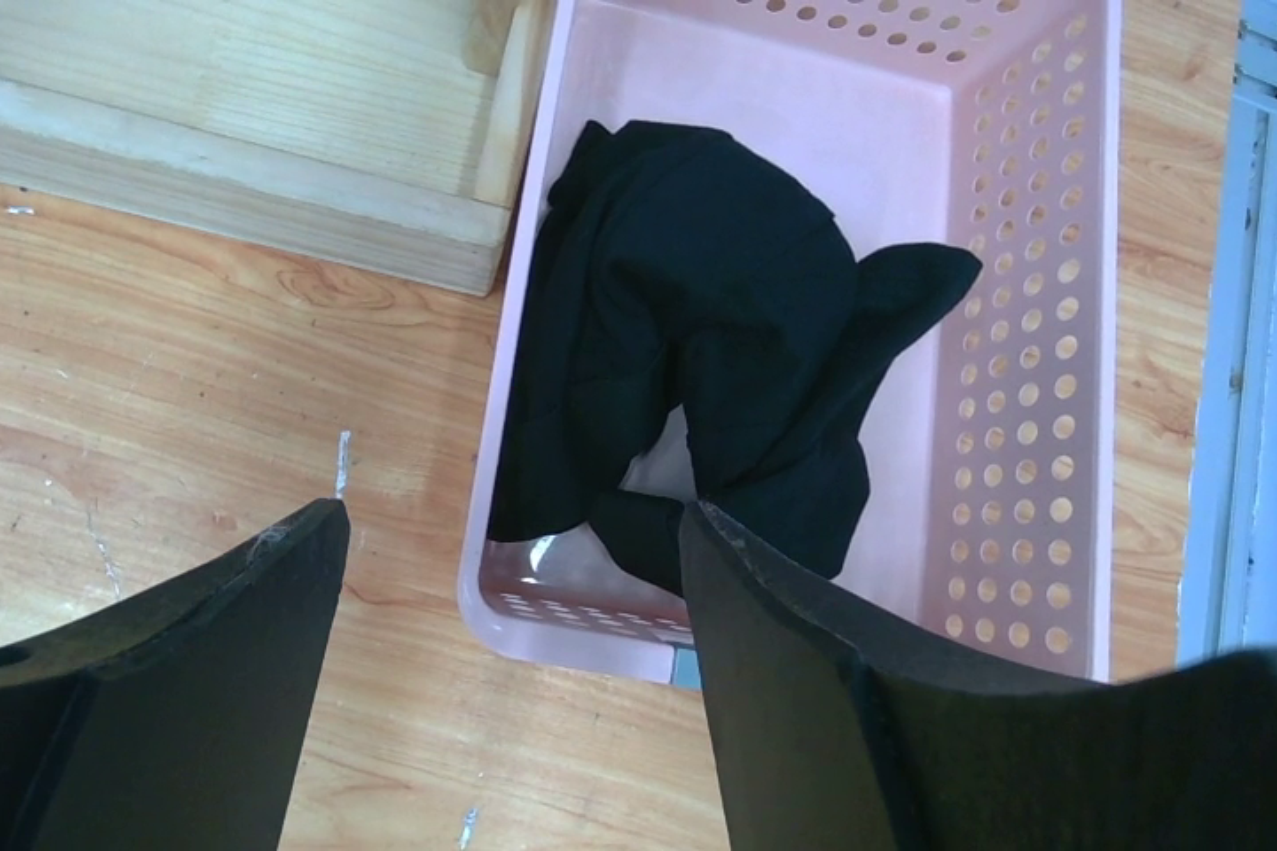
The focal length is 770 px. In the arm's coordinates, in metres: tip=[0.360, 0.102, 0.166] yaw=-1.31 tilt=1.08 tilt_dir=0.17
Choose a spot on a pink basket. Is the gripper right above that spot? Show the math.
Pink basket: at (933, 107)
Spot straight below the gripper: (481, 539)
Offset right in the image: about 0.219 m
Offset up in the image: about 0.212 m
Image right, in the arm's axes = (cos(yaw), sin(yaw)) = (cos(-1.31), sin(-1.31)) = (0.258, -0.966)
Image up, in the arm's axes = (-sin(yaw), cos(yaw)) = (0.966, 0.258)
Move = offset right * image right + offset up * image up = 0.219 * (0.258, -0.966) + 0.212 * (0.966, 0.258) = (0.261, -0.157) m
Target = tip + move = (0.360, 0.102) + (0.261, -0.157) = (0.621, -0.055) m
Distance to move = sqrt(0.261^2 + (-0.157)^2) = 0.305 m
Lined up (within 0.02 m)? 0.305 >= 0.02, so no
